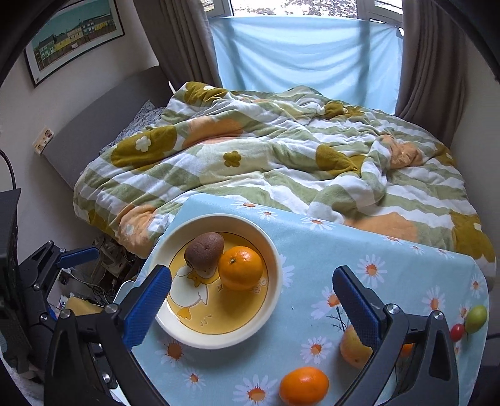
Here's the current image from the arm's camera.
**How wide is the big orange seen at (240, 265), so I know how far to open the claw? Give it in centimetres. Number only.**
5.6

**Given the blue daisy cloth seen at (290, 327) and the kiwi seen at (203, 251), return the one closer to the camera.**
blue daisy cloth

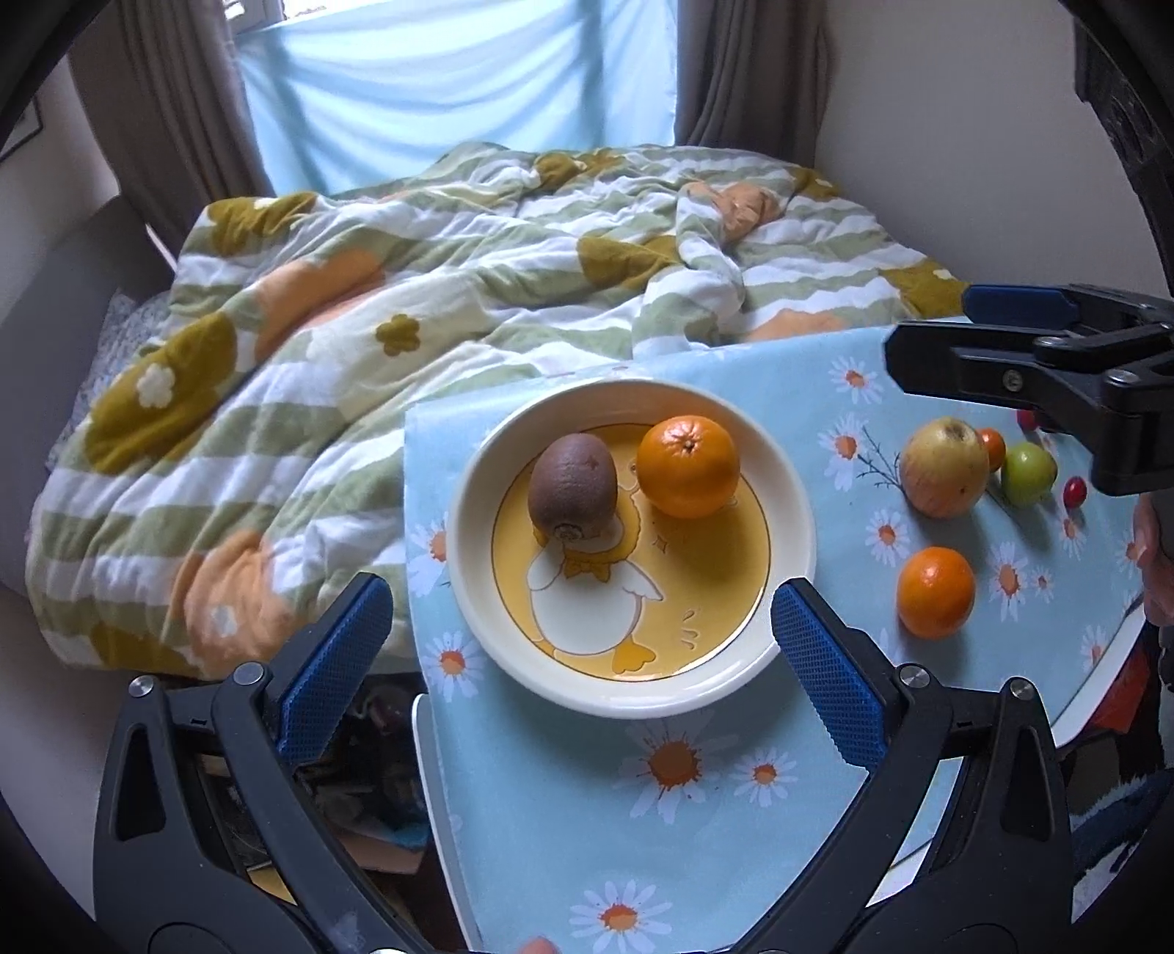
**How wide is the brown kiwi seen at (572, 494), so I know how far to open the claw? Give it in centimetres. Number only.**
4.7

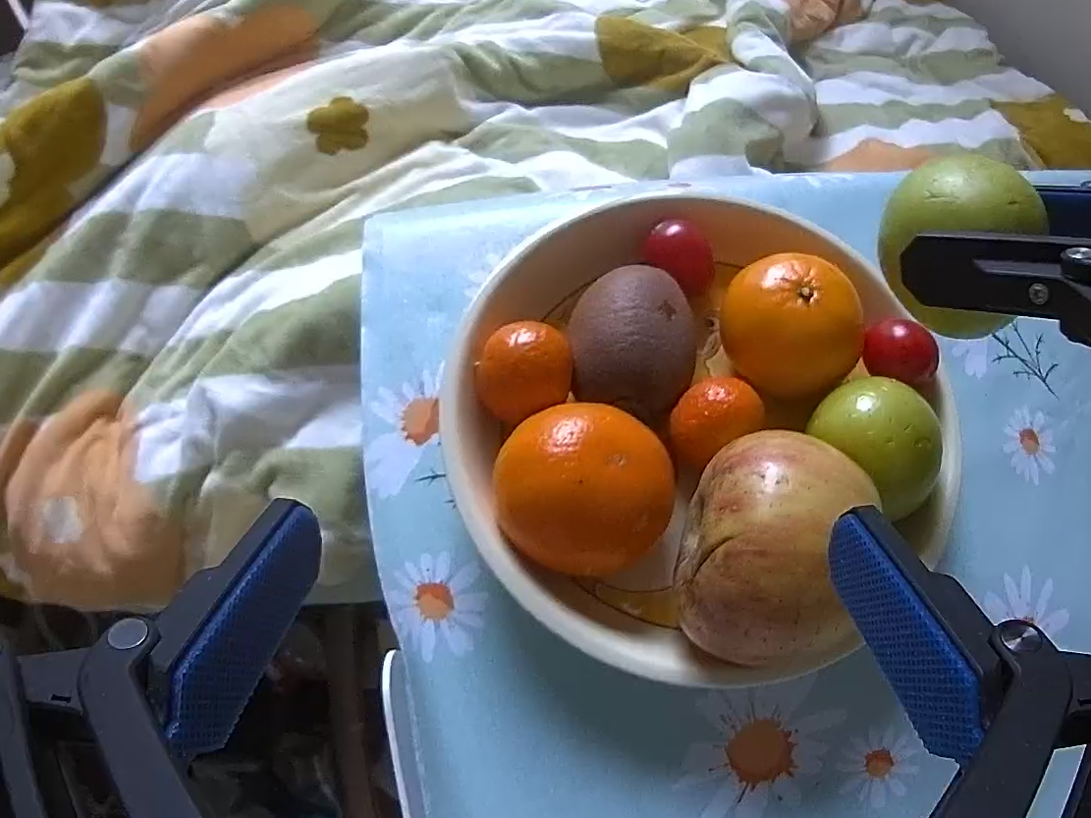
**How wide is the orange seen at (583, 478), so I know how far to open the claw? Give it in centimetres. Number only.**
5.6

